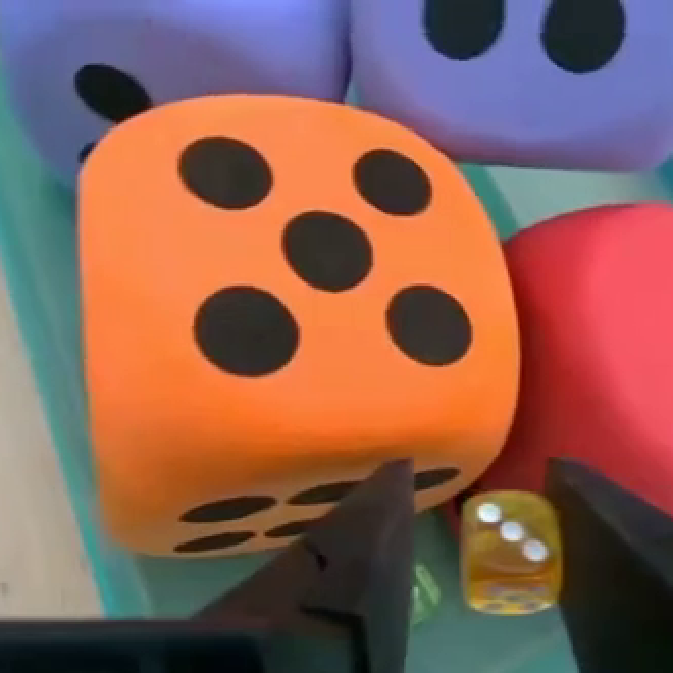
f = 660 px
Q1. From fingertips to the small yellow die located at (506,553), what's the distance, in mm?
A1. I'd put it at 13 millimeters.

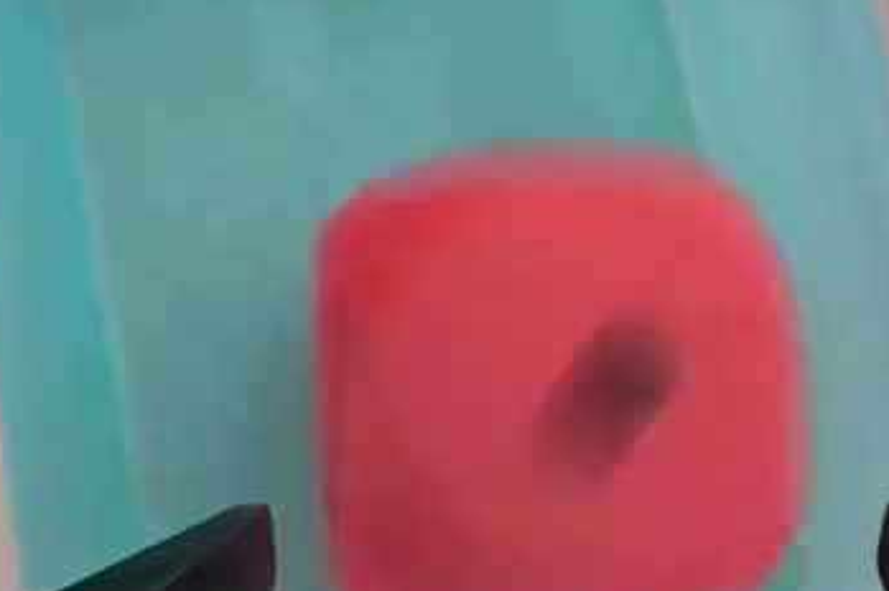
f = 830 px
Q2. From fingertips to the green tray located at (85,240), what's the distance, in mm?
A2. I'd put it at 157 millimeters.

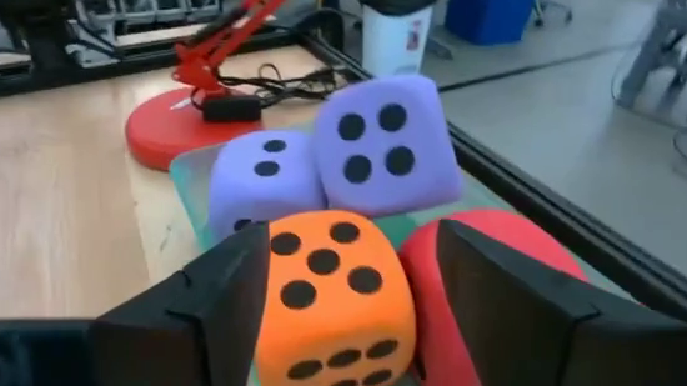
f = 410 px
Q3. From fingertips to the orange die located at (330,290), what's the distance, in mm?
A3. I'd put it at 80 millimeters.

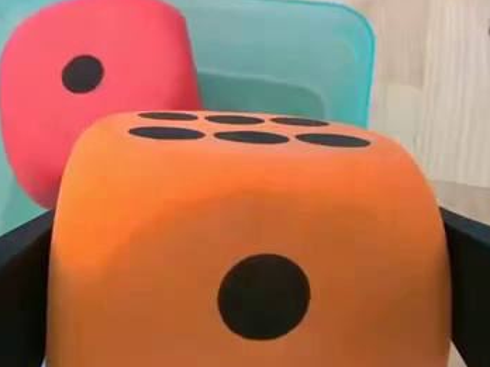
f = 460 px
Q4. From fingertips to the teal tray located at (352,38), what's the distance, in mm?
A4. I'd put it at 184 millimeters.

